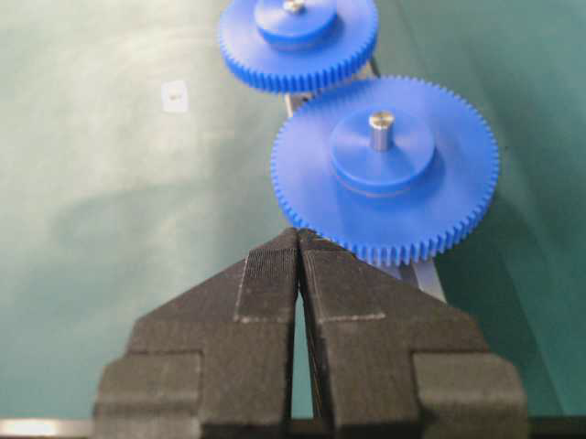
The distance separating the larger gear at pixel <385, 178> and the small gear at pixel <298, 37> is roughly 0.088 m.
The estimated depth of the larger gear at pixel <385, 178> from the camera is 0.294 m.
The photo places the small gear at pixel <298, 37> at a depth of 0.312 m.
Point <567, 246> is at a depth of 0.326 m.
